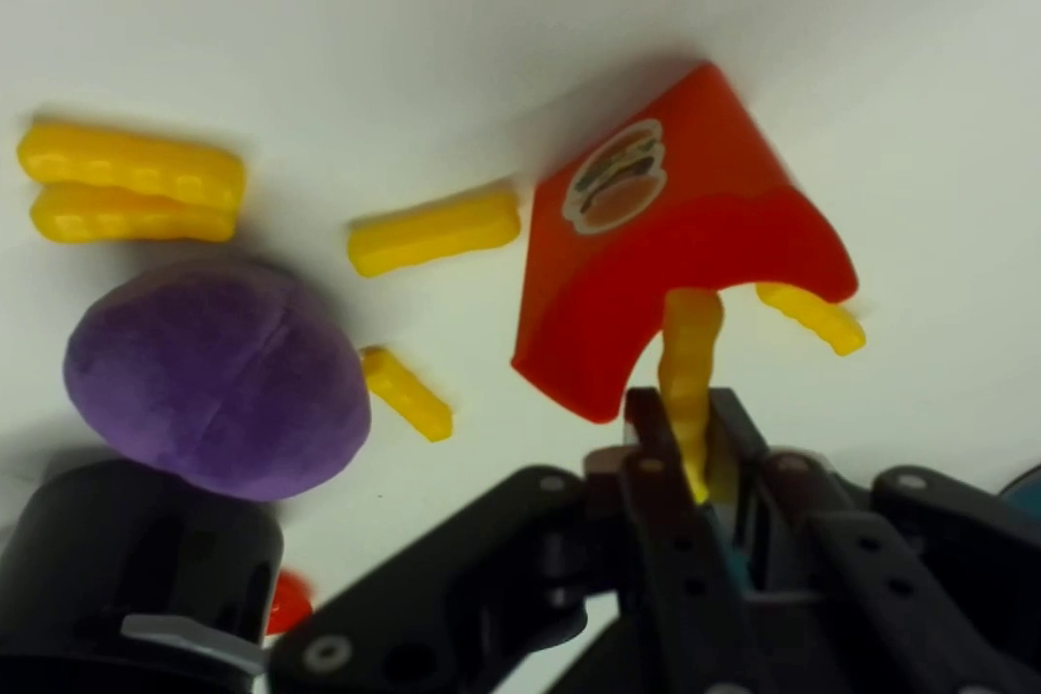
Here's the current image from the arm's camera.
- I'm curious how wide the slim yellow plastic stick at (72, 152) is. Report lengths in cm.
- approx. 1.5cm
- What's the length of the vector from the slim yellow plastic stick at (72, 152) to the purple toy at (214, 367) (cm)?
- approx. 6.6cm
